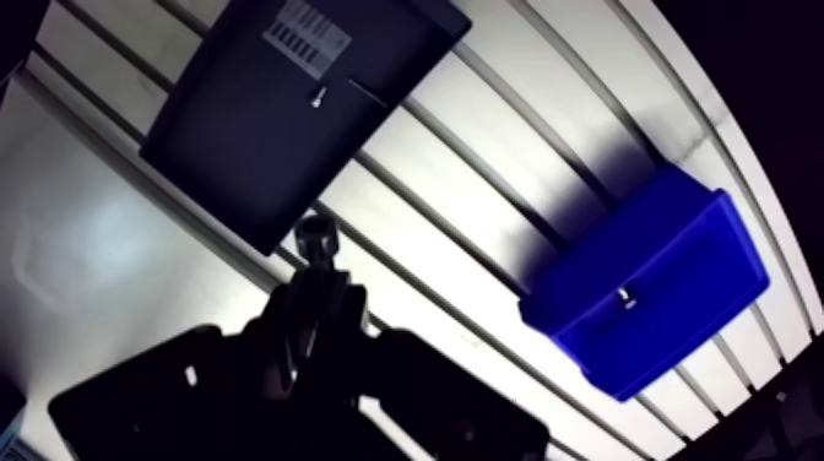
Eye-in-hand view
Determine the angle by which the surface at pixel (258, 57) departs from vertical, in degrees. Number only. 88
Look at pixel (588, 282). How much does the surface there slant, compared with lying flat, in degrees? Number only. 87
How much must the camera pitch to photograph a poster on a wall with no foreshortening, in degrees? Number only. 65
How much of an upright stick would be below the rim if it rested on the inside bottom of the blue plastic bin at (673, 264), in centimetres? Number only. 7.0
